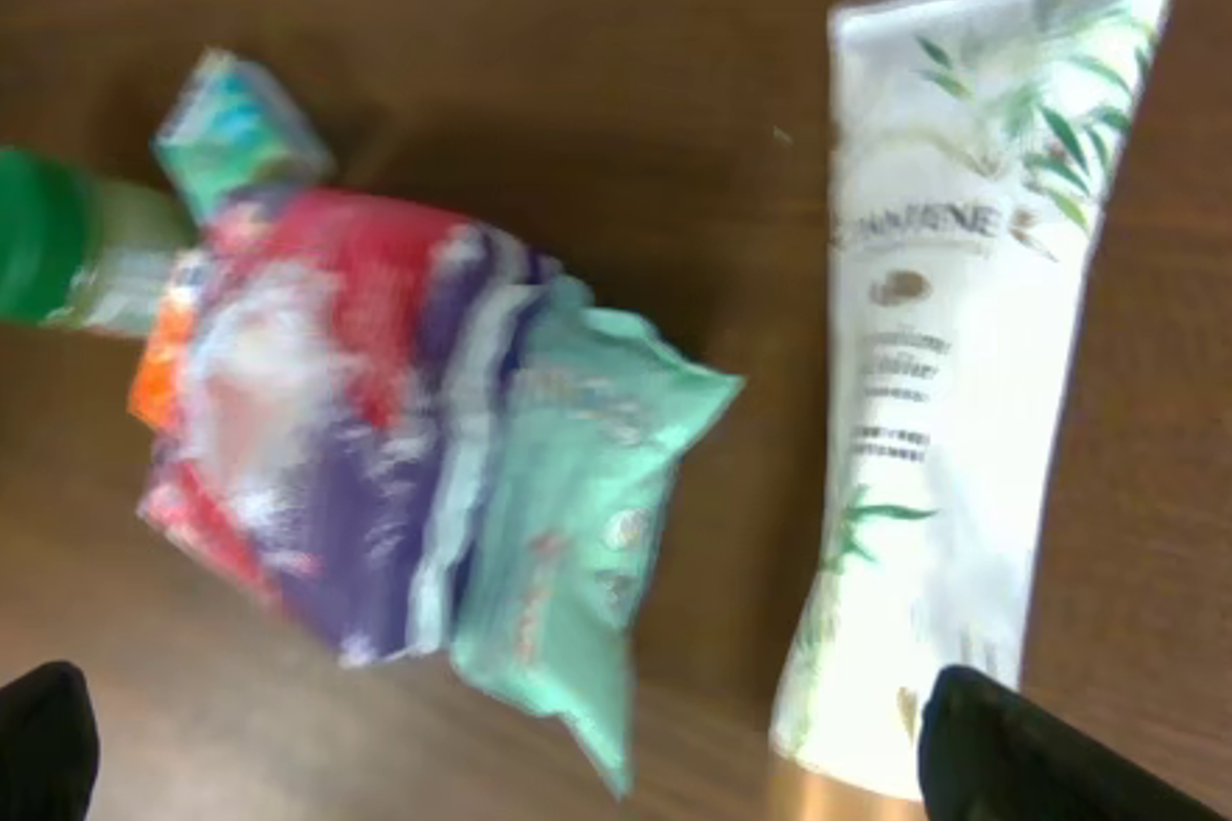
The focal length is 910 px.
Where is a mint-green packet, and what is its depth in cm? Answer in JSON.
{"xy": [613, 403], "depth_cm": 23.3}
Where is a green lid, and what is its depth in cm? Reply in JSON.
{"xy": [18, 202], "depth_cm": 34.1}
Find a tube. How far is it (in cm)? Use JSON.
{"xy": [993, 65], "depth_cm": 20.1}
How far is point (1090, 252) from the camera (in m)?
0.21
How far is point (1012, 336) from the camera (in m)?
0.19
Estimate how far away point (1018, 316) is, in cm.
18.7
